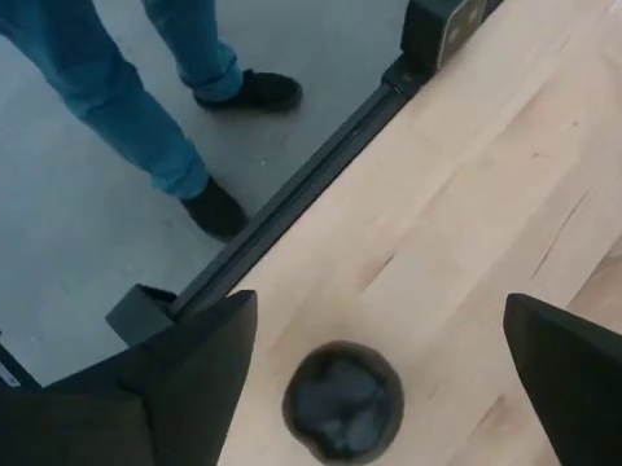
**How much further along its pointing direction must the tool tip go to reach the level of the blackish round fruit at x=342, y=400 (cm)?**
5.0

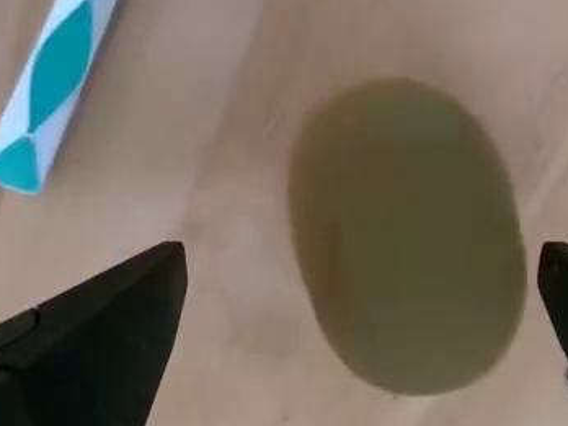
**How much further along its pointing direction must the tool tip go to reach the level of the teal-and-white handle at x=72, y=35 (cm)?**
2.7

